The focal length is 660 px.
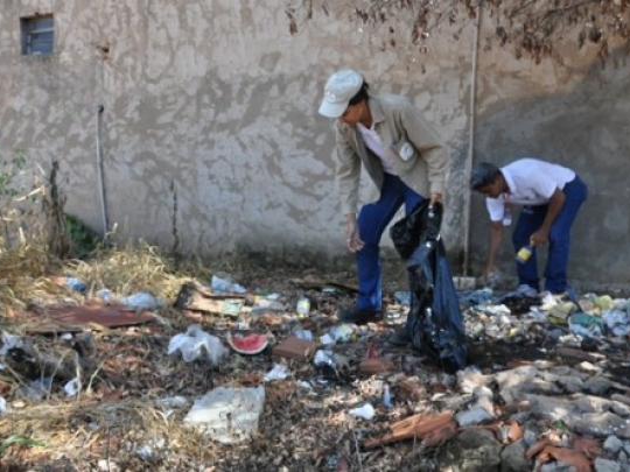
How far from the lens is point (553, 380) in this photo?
294 centimetres

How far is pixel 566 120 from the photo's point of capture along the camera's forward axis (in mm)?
4771

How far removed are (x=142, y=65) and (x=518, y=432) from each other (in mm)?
5152

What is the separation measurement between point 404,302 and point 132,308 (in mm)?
1796

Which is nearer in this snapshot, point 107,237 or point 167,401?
point 167,401

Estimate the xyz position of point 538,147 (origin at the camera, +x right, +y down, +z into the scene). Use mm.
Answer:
(1635, -649, 4855)

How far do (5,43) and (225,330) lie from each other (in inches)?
199

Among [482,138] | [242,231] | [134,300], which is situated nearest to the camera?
[134,300]

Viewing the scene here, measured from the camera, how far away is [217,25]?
5.94m

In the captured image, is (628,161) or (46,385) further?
(628,161)

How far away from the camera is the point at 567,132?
4779mm

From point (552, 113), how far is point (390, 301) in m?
1.81

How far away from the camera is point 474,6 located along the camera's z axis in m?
4.63

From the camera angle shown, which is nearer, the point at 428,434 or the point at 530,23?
the point at 428,434

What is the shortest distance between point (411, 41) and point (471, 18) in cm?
54

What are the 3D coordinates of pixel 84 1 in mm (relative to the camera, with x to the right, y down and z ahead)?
(-2305, -2346, 6605)

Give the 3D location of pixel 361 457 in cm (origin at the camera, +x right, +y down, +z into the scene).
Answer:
(17, 84, 251)

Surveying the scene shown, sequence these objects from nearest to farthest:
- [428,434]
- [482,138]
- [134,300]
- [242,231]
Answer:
1. [428,434]
2. [134,300]
3. [482,138]
4. [242,231]

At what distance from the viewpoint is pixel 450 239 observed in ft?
16.8

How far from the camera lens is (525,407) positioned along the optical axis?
268cm

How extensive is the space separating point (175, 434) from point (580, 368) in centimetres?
190

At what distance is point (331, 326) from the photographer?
395 cm

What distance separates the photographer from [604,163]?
15.5 feet
